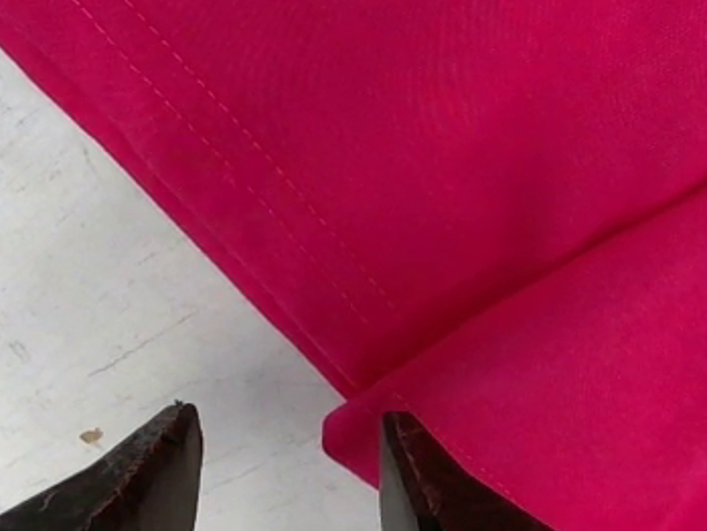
Between the point at (134, 183) and the point at (106, 442), which is at greater depth? Use a full sentence.
Between the point at (134, 183) and the point at (106, 442), the object deeper in the scene is the point at (106, 442).
What's the distance from my viewpoint to the point at (256, 197) (inches)? Use a full sentence.
Seen from the camera, the point at (256, 197) lies at a depth of 6.2 inches.
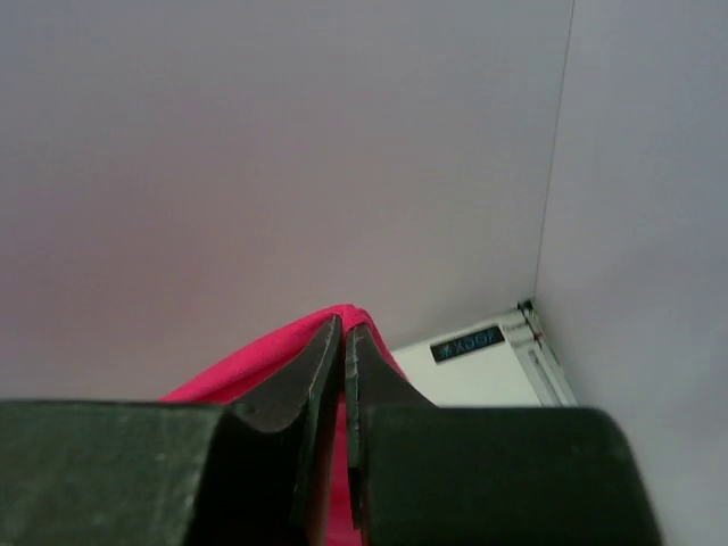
Between the point at (463, 231) and the point at (93, 166), which is at greater depth? Use a full sentence.
Between the point at (463, 231) and the point at (93, 166), the object deeper in the scene is the point at (463, 231).
What's the distance from my viewpoint to the point at (182, 484) (inches)? Use a full sentence.
Seen from the camera, the point at (182, 484) lies at a depth of 1.2 inches.
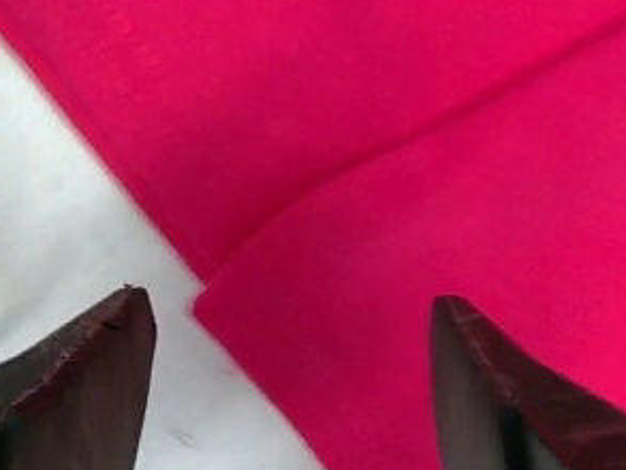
Between the point at (477, 406) and the point at (77, 233), which is at greater depth? Use a full sentence.
Between the point at (477, 406) and the point at (77, 233), the object deeper in the scene is the point at (77, 233).
What's the distance from my viewpoint to the point at (120, 462) (inches)? Use a full sentence.
Seen from the camera, the point at (120, 462) lies at a depth of 5.3 inches.
